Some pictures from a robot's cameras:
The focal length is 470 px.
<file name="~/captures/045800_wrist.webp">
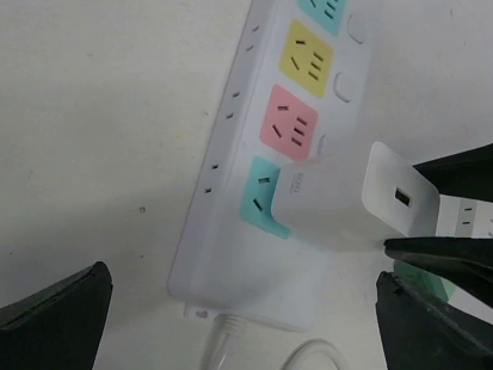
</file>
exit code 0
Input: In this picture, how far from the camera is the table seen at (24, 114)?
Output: 20.4cm.
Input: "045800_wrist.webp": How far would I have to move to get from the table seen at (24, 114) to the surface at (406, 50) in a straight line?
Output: 29.0cm.
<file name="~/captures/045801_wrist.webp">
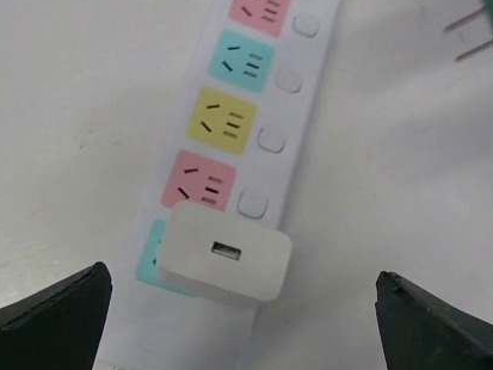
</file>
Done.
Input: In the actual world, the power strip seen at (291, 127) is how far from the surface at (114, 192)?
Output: 11.2cm.
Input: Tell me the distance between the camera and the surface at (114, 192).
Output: 27.8cm.
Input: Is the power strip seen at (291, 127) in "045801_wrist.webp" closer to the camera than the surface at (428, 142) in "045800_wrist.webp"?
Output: Yes.
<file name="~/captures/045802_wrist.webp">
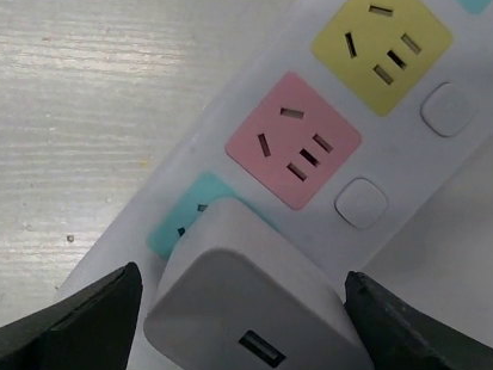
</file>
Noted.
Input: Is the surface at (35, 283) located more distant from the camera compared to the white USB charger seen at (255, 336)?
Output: Yes.
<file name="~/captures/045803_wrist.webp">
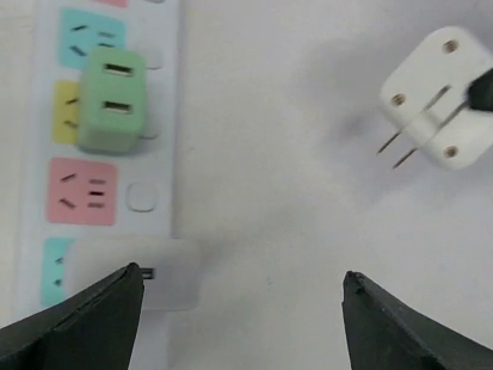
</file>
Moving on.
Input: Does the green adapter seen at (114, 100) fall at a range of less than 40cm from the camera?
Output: Yes.
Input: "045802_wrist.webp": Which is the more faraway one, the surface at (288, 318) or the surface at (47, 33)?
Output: The surface at (47, 33).
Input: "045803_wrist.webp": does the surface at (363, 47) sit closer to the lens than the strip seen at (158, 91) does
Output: No.
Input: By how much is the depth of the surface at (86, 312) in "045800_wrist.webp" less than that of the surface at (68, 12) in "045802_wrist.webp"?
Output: 4.5cm.
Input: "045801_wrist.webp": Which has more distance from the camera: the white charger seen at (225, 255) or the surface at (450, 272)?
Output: The surface at (450, 272).
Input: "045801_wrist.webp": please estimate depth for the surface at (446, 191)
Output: 32.6cm.
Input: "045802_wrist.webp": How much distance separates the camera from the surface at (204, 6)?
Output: 17.5cm.
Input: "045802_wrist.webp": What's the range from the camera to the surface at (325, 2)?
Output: 16.6cm.
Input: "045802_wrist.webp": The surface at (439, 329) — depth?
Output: 9.2cm.
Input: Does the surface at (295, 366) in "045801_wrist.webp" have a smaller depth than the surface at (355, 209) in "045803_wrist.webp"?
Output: Yes.
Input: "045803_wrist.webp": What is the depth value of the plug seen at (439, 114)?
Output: 25.4cm.
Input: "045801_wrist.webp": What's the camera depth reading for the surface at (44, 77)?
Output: 29.1cm.
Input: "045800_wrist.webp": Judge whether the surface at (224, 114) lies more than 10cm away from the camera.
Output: Yes.
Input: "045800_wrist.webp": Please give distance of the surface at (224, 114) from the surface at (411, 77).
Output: 19.4cm.
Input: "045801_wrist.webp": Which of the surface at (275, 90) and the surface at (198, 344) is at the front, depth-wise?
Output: The surface at (198, 344).
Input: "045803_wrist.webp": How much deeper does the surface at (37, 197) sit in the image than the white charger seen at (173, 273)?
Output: 3.7cm.
